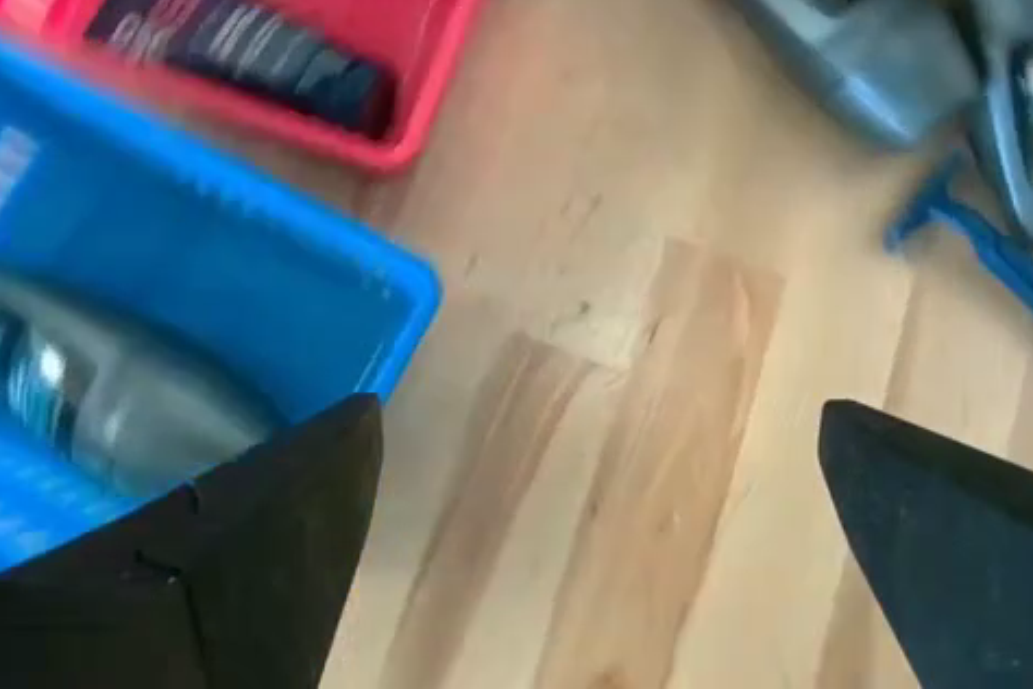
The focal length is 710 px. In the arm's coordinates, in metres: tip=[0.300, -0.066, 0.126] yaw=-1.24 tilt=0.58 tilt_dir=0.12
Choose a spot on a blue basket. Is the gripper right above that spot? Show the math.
Blue basket: at (7, 173)
Where the gripper would land: (524, 442)
Gap right in the picture ~ -0.161 m
Gap up in the picture ~ 0.082 m
Picture right, in the arm's axes = (cos(yaw), sin(yaw)) = (cos(-1.24), sin(-1.24)) = (0.325, -0.946)
Picture up, in the arm's axes = (-sin(yaw), cos(yaw)) = (0.946, 0.325)
Move = gap right * picture right + gap up * picture up = -0.161 * (0.325, -0.946) + 0.082 * (0.946, 0.325) = (0.025, 0.179) m
Goal = tip + move = (0.300, -0.066) + (0.025, 0.179) = (0.325, 0.113) m
Distance to move = sqrt(0.025**2 + 0.179**2) = 0.181 m
Lined up (within 0.02 m)? 0.181 >= 0.02, so no
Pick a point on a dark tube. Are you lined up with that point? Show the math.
Dark tube: at (177, 20)
Where the gripper would land: (524, 442)
Gap right in the picture ~ -0.110 m
Gap up in the picture ~ 0.129 m
Picture right, in the arm's axes = (cos(yaw), sin(yaw)) = (cos(-1.24), sin(-1.24)) = (0.325, -0.946)
Picture up, in the arm's axes = (-sin(yaw), cos(yaw)) = (0.946, 0.325)
Move = gap right * picture right + gap up * picture up = -0.110 * (0.325, -0.946) + 0.129 * (0.946, 0.325) = (0.086, 0.146) m
Goal = tip + move = (0.300, -0.066) + (0.086, 0.146) = (0.386, 0.080) m
Distance to move = sqrt(0.086**2 + 0.146**2) = 0.169 m
Lined up (within 0.02 m)? 0.169 >= 0.02, so no
